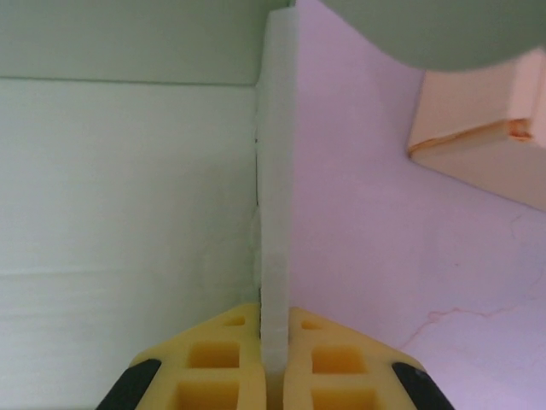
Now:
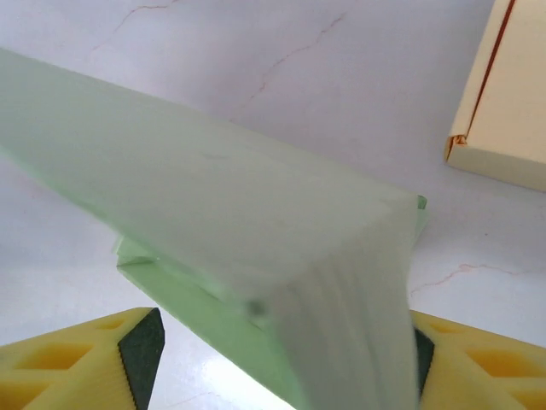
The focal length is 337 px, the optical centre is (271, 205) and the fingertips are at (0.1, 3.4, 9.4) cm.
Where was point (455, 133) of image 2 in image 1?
[517, 116]
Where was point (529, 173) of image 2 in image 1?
out of view
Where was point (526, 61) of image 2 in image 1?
out of view
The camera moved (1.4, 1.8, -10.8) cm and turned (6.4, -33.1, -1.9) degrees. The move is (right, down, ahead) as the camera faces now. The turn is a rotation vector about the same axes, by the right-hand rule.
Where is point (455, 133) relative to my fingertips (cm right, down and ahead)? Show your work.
In image 1: (517, 116)
Lens distortion: small
Corrected for the turn = (517, 116) rotated by (-6.4, 33.1, 1.9) degrees = (1132, 96)
Shift in x = 1132 - 455 = 677 px
Pixels from centre = 1132 - 271 = 861 px
Depth = (focal length × move right - pixels from centre × move ahead) / shift = (337 × 1.4 - 861 × (-10.8)) / 677 = (471.8 - (-9298.8)) / 677 = 9770.6 / 677 = 14.4 cm
Right of the camera = (x - centre x) × depth / focal length = (455 - 271) × 14.4 / 337 = 7.9 cm
Down from the camera = (y - centre y) × depth / focal length = (133 - 205) × 14.4 / 337 = -3.1 cm
From the fingertips = (right, down, depth) - fingertips = (7.9, -3.1, 14.4) - (0.1, 3.4, 9.4) = (7.8, -6.5, 5.0) cm
Is that point where the fingertips would close? no
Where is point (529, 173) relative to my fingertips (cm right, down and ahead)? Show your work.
In image 1: out of view, so can't triangulate
Estimated depth ≈ 14.3 cm
Right of the camera ≈ 11.1 cm
Down from the camera ≈ -1.3 cm
From the fingertips = (right, down, depth) - fingertips = (11.1, -1.3, 14.3) - (0.1, 3.4, 9.4) = (11.0, -4.7, 4.9) cm
Is that point where the fingertips would close? no
